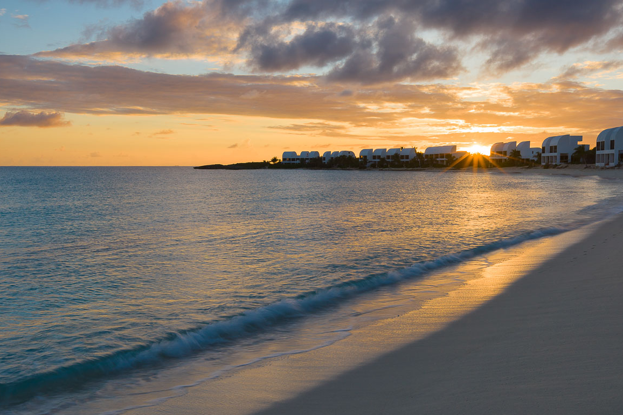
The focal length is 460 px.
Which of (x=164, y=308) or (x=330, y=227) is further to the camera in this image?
(x=330, y=227)

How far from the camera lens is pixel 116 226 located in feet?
86.8

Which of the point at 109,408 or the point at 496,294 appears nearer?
the point at 109,408

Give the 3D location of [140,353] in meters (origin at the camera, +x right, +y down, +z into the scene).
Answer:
(-2.77, 2.39, 7.58)

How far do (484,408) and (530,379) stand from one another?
93 cm

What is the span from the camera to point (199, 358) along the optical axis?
24.5 ft

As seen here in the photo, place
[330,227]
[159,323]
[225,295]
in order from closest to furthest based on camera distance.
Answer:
[159,323]
[225,295]
[330,227]

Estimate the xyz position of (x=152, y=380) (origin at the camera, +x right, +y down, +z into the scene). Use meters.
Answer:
(-2.26, 2.48, 6.64)

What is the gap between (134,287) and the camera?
12.0m

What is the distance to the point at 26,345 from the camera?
8104mm

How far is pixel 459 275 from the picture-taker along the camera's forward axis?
12610 mm

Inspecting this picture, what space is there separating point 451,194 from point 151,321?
1929 inches

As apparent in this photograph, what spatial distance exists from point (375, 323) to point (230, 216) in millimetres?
23191

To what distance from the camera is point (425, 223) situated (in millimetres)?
24949

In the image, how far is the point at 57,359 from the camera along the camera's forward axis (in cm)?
740

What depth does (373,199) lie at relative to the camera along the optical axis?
45948 millimetres

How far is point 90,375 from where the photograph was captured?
696 centimetres

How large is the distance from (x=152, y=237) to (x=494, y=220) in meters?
17.9

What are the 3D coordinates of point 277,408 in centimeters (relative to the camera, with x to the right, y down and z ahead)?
(-38, 229, 516)

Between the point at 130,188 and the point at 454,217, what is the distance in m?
65.3

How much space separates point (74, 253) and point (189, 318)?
10443mm

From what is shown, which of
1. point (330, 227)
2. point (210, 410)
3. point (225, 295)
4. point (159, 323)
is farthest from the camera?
point (330, 227)

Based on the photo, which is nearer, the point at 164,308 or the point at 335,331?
the point at 335,331
